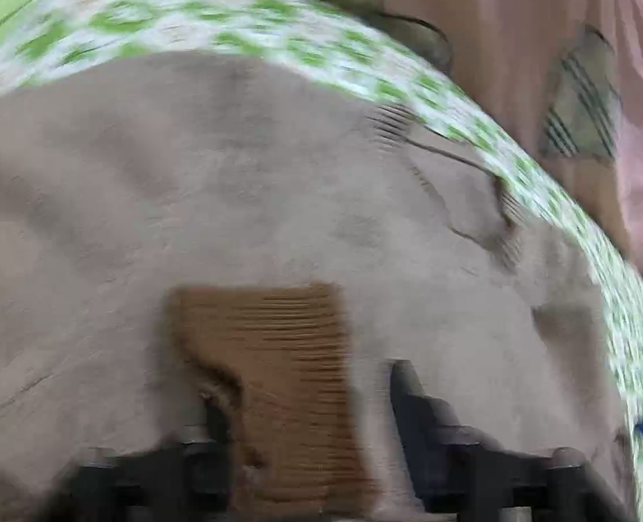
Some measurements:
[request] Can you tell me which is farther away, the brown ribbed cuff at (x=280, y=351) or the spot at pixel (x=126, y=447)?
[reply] the brown ribbed cuff at (x=280, y=351)
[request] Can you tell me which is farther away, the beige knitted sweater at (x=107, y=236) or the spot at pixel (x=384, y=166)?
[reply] the spot at pixel (x=384, y=166)
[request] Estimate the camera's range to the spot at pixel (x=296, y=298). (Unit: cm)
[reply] 13 centimeters
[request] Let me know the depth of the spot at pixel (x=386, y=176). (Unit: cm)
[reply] 20 centimeters
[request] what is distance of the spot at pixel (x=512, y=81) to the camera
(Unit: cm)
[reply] 37 centimeters
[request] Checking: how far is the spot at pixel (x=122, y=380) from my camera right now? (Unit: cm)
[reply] 9 centimeters
